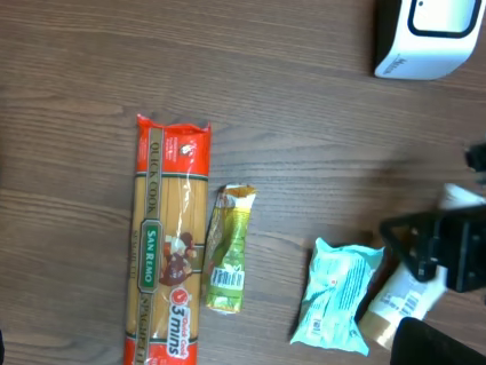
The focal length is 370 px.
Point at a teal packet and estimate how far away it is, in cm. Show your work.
Position in the image: (343, 267)
Edges: (329, 348), (346, 246)
Span in the image = sqrt((346 - 329)^2 + (348 - 246)^2) = 103 px
Real span: about 11.5 cm
Distance = focal length * real span / span in the image = 370 * 11.5 / 103 = 41.3 cm
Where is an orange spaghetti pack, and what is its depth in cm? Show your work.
Position in the image: (173, 155)
Edges: (130, 256), (202, 260)
Span in the image = sqrt((202 - 130)^2 + (260 - 256)^2) = 72 px
Real span: about 8.1 cm
Distance = focal length * real span / span in the image = 370 * 8.1 / 72 = 41.6 cm
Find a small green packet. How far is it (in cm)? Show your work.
Position in the image: (224, 268)
Edges: (220, 311), (235, 184)
Span in the image = sqrt((235 - 220)^2 + (311 - 184)^2) = 128 px
Real span: about 13.9 cm
Distance = focal length * real span / span in the image = 370 * 13.9 / 128 = 40.2 cm
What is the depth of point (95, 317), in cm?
43.5
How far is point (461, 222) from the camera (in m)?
0.303
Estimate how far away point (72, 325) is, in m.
0.435
